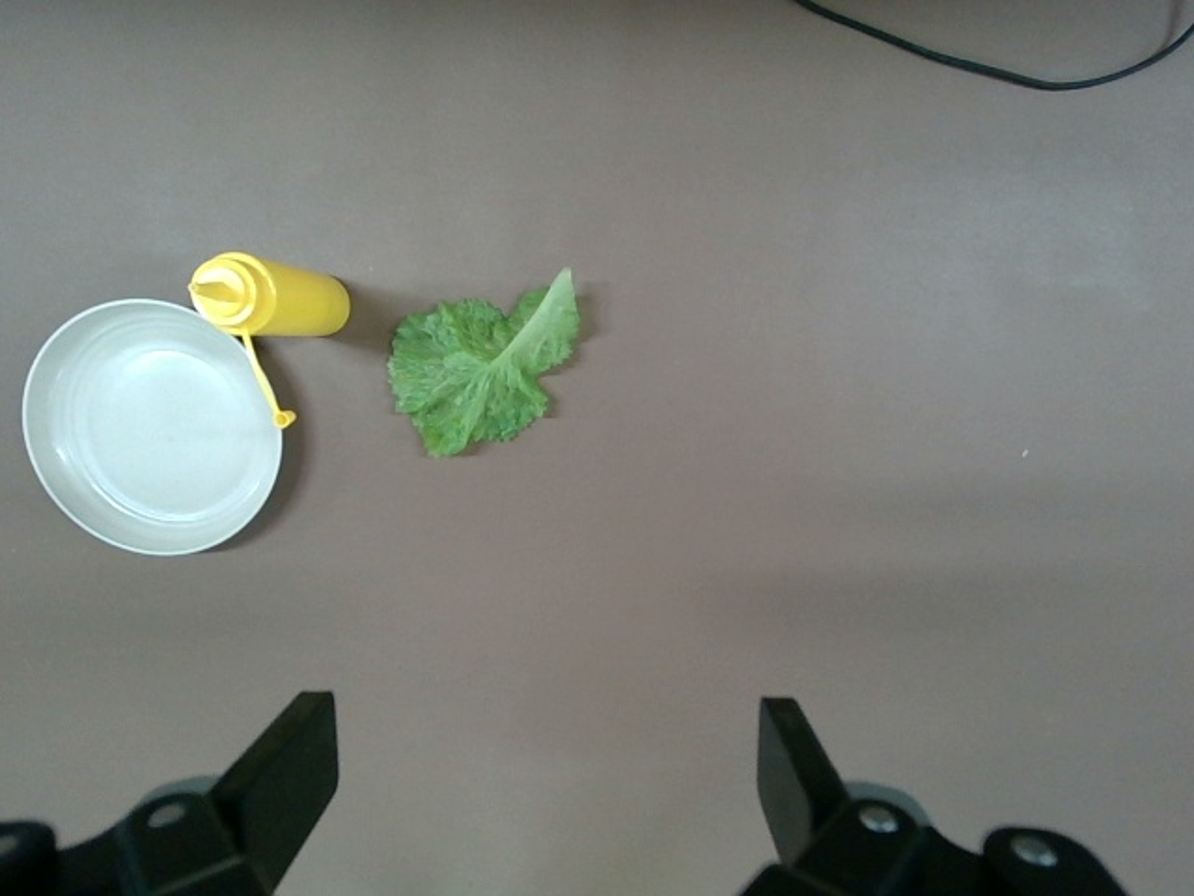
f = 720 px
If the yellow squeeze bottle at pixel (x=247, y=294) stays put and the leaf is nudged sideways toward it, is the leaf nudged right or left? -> left
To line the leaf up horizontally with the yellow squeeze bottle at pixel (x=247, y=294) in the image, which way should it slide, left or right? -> left
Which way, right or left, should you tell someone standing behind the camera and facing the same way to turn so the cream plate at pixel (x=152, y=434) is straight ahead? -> left
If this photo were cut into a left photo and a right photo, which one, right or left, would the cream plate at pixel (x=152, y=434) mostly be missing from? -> right
